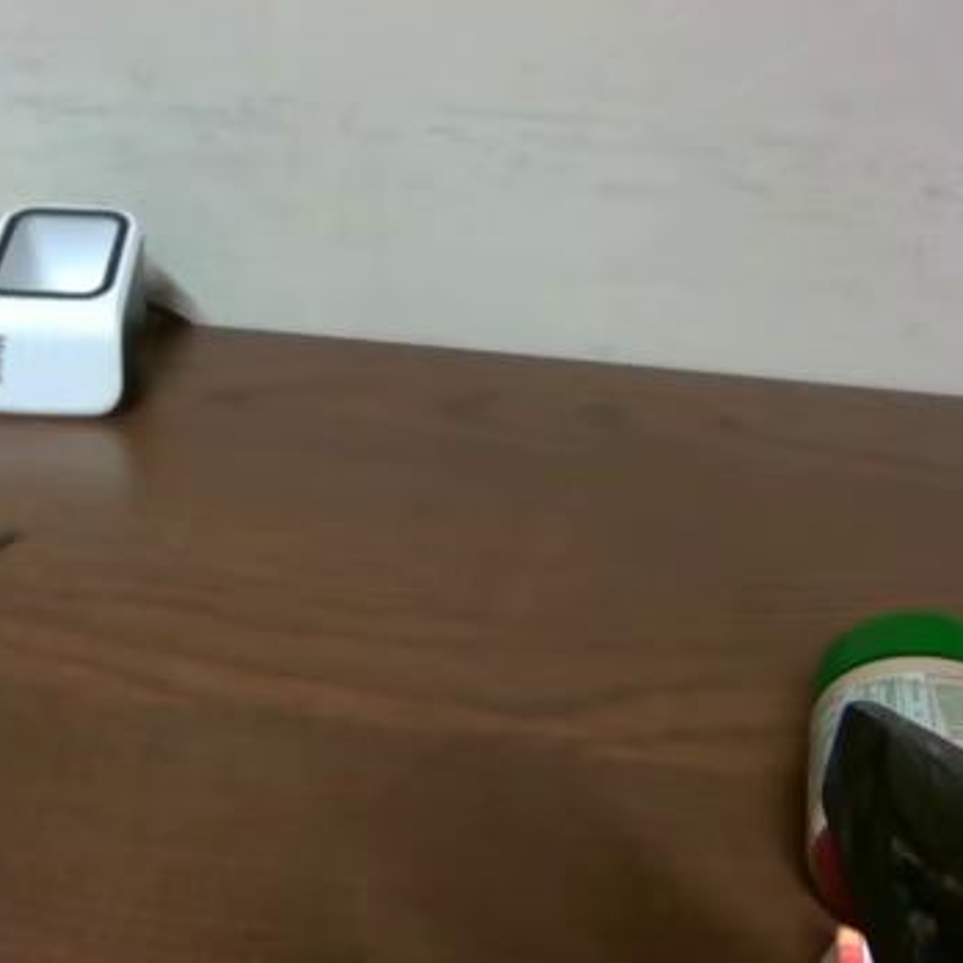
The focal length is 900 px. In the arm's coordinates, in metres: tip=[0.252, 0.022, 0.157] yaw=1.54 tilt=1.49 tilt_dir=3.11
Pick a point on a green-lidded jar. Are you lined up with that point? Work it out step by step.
Green-lidded jar: at (922, 663)
Going straight down, the gripper lands: below the picture
Error right in the picture ≈ 0.173 m
Error up in the picture ≈ 0.142 m
Picture right, in the arm's axes = (cos(yaw), sin(yaw)) = (cos(1.54), sin(1.54)) = (0.031, 1.000)
Picture up, in the arm's axes = (-sin(yaw), cos(yaw)) = (-1.000, 0.031)
Move = error right × picture right + error up × picture up = 0.173 × (0.031, 1.000) + 0.142 × (-1.000, 0.031) = (-0.137, 0.177) m
Goal = tip + move = (0.252, 0.022) + (-0.137, 0.177) = (0.115, 0.199) m
Length of the move = √((-0.137)² + 0.177²) = 0.224 m
Lined up (within 0.02 m)? 0.224 ≥ 0.02, so no
